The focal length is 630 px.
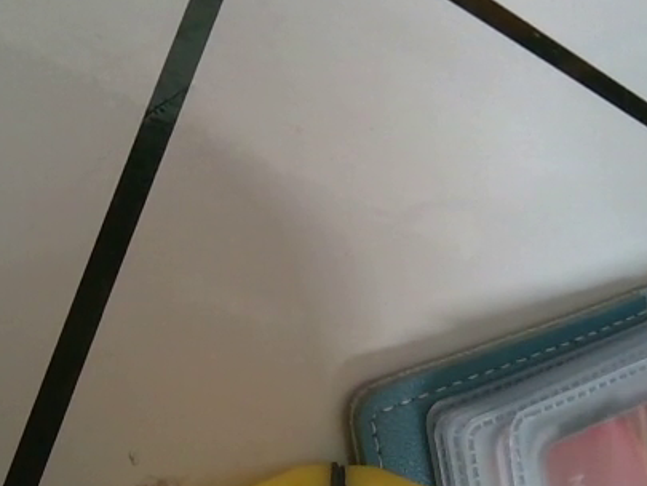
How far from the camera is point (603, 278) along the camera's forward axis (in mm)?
111

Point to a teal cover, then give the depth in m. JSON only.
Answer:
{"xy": [396, 416], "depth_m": 0.091}

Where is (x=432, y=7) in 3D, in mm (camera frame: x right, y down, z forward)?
(16, -35, 95)

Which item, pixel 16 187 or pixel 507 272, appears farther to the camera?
pixel 507 272

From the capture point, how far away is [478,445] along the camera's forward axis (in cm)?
8.8

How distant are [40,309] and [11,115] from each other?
2.3 centimetres

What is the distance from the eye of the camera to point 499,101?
0.330 feet

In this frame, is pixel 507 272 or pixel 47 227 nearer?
pixel 47 227

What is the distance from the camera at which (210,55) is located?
8.4cm

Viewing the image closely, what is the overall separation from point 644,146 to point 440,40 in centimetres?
4.5

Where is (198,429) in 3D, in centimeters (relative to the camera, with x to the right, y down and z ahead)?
(-1.7, 2.5, 8.5)

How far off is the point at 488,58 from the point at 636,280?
0.050 metres

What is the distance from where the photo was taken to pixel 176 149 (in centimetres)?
8.2

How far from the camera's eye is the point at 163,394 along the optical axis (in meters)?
0.083

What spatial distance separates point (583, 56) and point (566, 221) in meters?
0.028

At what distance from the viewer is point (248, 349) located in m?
0.087

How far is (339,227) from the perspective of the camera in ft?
0.300
